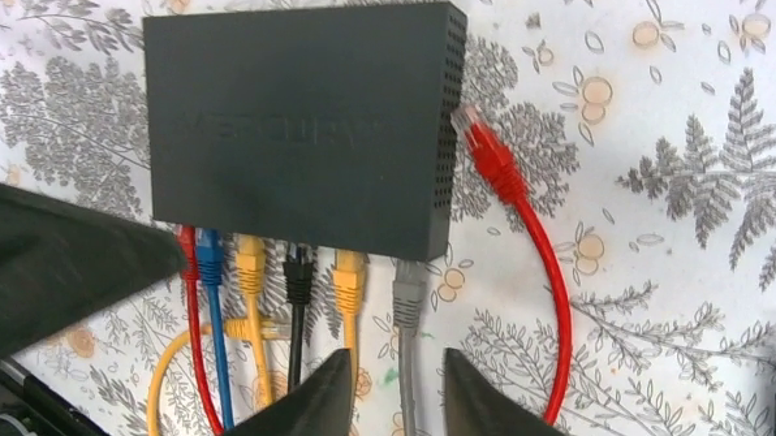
Is the fingertip distance to the grey plug at (410, 292) shorter than 4 in? Return a boolean.
true
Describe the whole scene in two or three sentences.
A dark rectangular box lies on a white surface printed with leaves and plants, with a row of coloured network cables plugged in along its lower edge. A red cable and a yellow cable have loose ends lying on the surface. Dark gripper parts reach in from the left and bottom of the view.
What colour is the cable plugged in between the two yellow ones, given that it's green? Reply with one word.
Black
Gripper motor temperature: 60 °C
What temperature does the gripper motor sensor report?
60 °C
2 in forward along the gripper axis — would that still leave it short of the blue plug at (208, 254)? Return a boolean.
true
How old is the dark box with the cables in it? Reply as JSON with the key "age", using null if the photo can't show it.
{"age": null}
can u tell if the black plug at (298, 275) is left or right of gripper
left
